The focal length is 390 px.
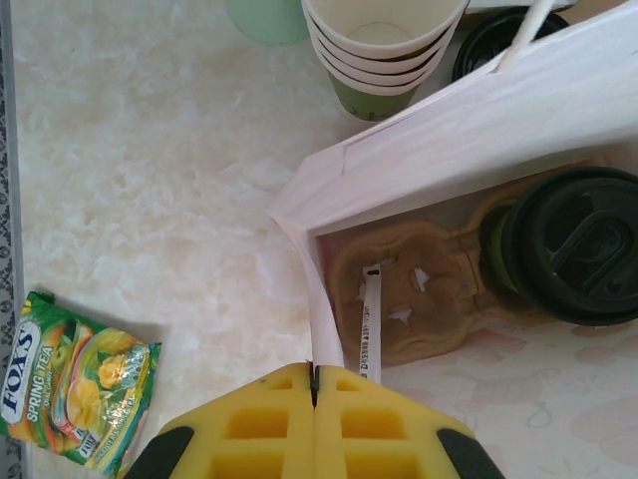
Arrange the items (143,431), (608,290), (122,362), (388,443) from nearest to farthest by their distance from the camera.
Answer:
(388,443)
(608,290)
(122,362)
(143,431)

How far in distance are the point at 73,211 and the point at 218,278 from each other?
0.529 ft

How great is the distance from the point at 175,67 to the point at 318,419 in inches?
15.01

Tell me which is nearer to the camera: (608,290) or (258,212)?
(608,290)

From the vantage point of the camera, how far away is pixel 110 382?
33.6cm

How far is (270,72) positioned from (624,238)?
0.296 m

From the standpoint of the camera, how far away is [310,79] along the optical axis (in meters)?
0.353

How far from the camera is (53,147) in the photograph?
381mm

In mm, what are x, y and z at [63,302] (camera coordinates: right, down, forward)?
(-242, 58, 377)

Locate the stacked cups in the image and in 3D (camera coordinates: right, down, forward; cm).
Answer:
(384, 51), at (3.6, -9.6, 19.7)

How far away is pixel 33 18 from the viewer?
38.6 cm

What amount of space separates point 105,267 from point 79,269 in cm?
2.7

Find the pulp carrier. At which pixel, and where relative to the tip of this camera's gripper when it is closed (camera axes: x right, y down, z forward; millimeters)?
(409, 300), offset (71, 9, 198)

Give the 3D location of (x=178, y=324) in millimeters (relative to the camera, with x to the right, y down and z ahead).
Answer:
(-124, 76, 363)

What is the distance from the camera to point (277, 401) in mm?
73

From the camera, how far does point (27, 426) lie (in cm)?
35.2

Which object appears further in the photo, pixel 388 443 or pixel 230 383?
pixel 230 383

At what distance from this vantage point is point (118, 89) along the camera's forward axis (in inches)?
14.73

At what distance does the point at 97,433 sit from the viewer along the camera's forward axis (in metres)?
0.341
